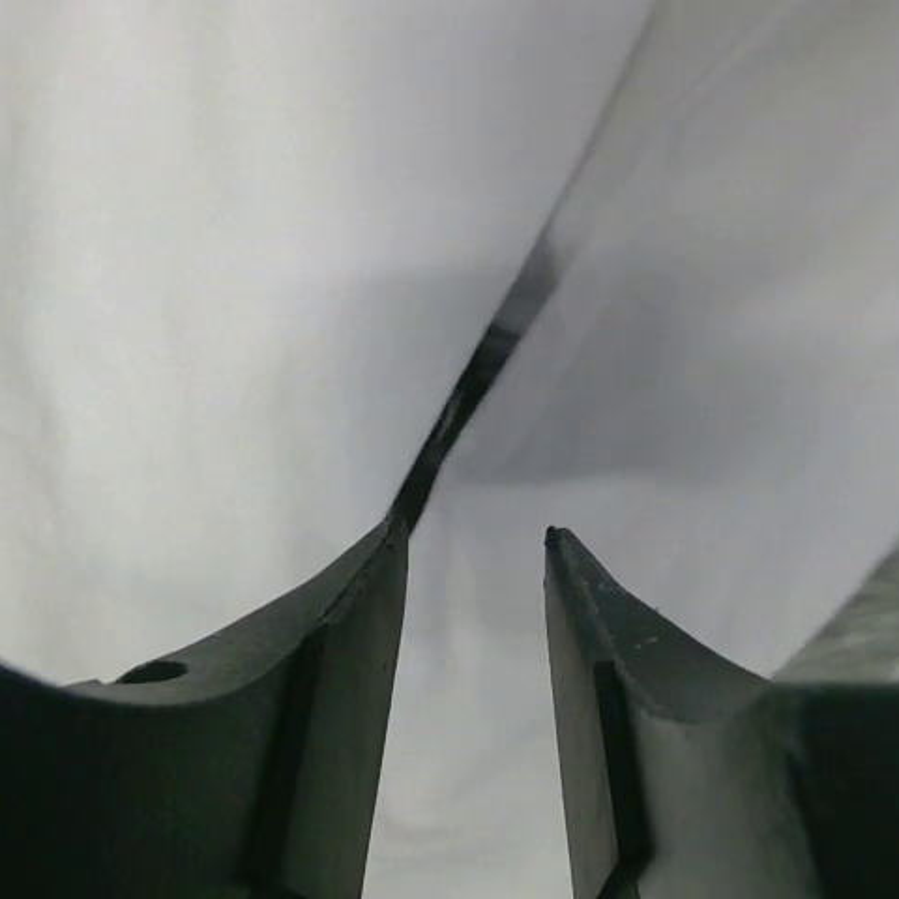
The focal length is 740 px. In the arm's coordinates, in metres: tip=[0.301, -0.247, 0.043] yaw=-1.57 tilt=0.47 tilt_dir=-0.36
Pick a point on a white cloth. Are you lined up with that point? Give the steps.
White cloth: pixel (225, 233)
Where the gripper would land: (456, 471)
Offset right in the picture ≈ -0.045 m
Offset up in the picture ≈ 0.057 m
Picture right, in the arm's axes = (cos(yaw), sin(yaw)) = (cos(-1.57), sin(-1.57)) = (0.001, -1.000)
Picture up, in the arm's axes = (-sin(yaw), cos(yaw)) = (1.000, 0.001)
Move = offset right × picture right + offset up × picture up = -0.045 × (0.001, -1.000) + 0.057 × (1.000, 0.001) = (0.057, 0.045) m
Target = tip + move = (0.301, -0.247) + (0.057, 0.045) = (0.358, -0.202) m
Distance to move = √(0.057² + 0.045²) = 0.073 m
Lined up (within 0.02 m)? 0.073 ≥ 0.02, so no
